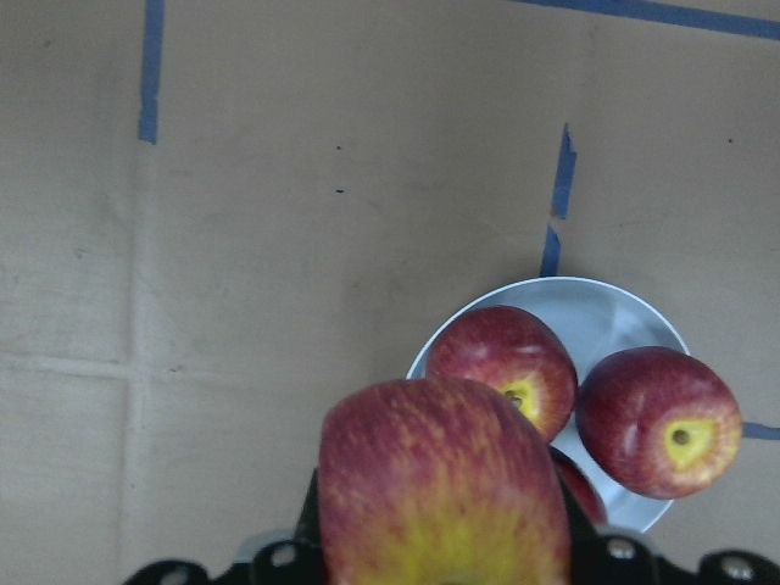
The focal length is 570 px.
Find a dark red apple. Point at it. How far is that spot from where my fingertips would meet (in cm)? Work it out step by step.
Where the fingertips would meet: pixel (434, 498), depth ≈ 16.0 cm
Dark red apple: pixel (659, 419), depth ≈ 26.0 cm
Ahead = object depth - fingertip depth = 26.0 - 16.0 = 10.0 cm
Right of the fingertips ≈ 11.1 cm
Down from the fingertips ≈ 0.0 cm
Total distance = √(ahead² + right² + down²) = √(10.0² + 11.1² + 0.0²) = 14.9 cm
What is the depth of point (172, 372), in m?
0.323
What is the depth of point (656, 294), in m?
0.320
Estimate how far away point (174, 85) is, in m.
0.293
